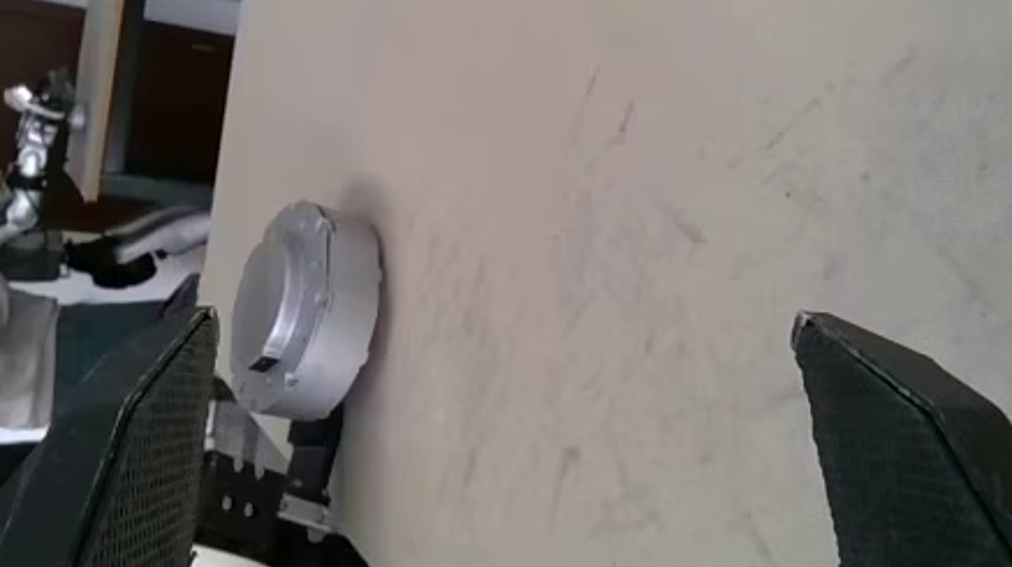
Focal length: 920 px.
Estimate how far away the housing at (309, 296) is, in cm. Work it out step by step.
Real span ≈ 8.8 cm
Edges: (277, 418), (333, 211)
Span in pixels = √((333 - 277)² + (418 - 211)²) = 214 px
Depth = focal length × real span / span in pixels = 920 × 8.8 / 214 = 37.8 cm
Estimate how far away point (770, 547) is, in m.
0.172
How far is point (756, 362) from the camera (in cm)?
17.9
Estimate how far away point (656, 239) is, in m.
0.210
